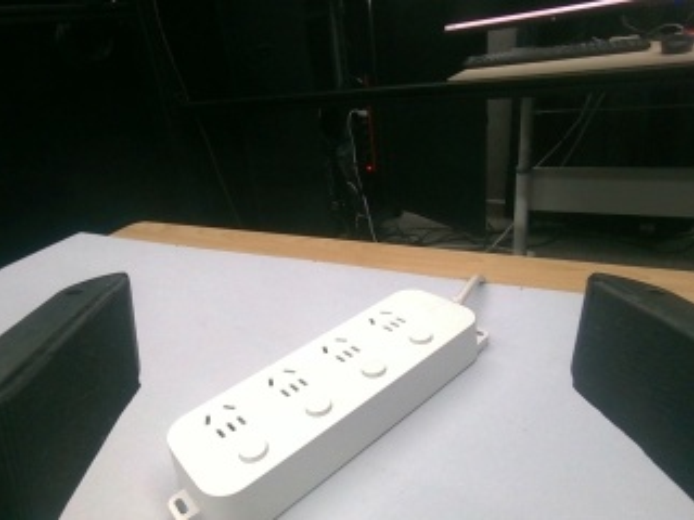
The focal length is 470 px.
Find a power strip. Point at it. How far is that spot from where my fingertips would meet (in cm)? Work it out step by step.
Where the fingertips would meet: pixel (337, 296), depth ~ 11.2 cm
Power strip: pixel (265, 440), depth ~ 23.4 cm
Forward = object depth - fingertip depth = 23.4 - 11.2 = 12.2 cm
Right of the fingertips ~ -2.6 cm
Down from the fingertips ~ 8.1 cm
Distance = sqrt(forward**2 + right**2 + down**2) = sqrt(12.2**2 + (-2.6)**2 + 8.1**2) = 14.9 cm
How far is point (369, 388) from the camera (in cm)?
26.1
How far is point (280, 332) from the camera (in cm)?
38.3
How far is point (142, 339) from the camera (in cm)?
40.2
